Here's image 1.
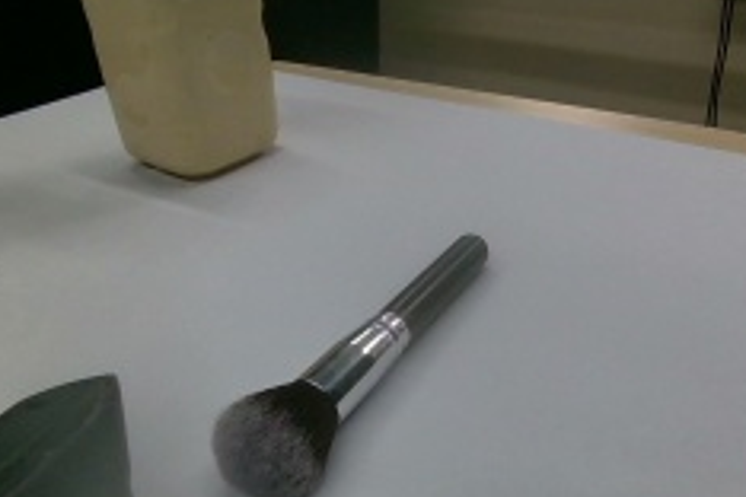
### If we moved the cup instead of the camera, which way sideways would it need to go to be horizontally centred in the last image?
Right

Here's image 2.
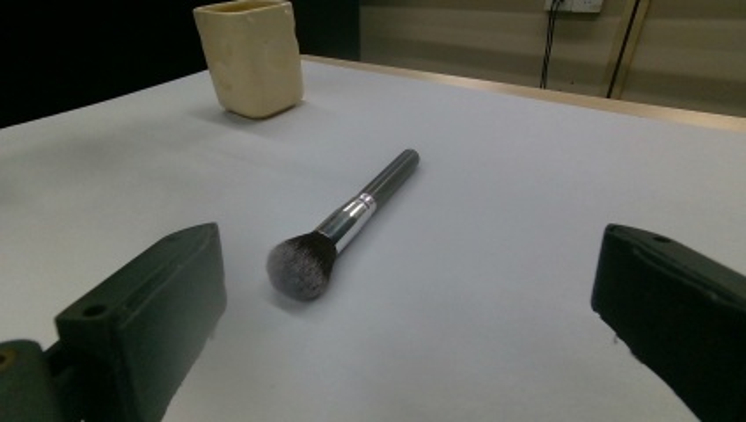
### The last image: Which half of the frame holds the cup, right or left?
Left

